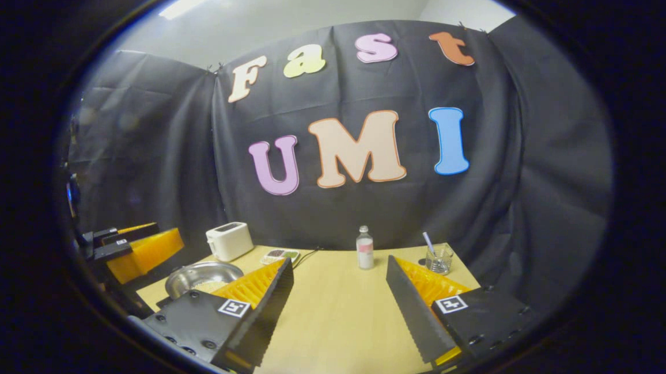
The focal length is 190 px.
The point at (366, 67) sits 0.65 meters from the camera.
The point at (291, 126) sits 0.79 meters from the camera.
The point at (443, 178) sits 0.65 meters from the camera.
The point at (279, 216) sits 0.89 meters from the camera.
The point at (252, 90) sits 0.82 meters from the camera.
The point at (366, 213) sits 0.77 meters from the camera.
